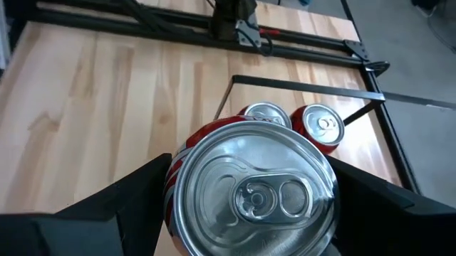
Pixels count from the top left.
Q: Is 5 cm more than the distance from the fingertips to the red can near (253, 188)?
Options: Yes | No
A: Yes
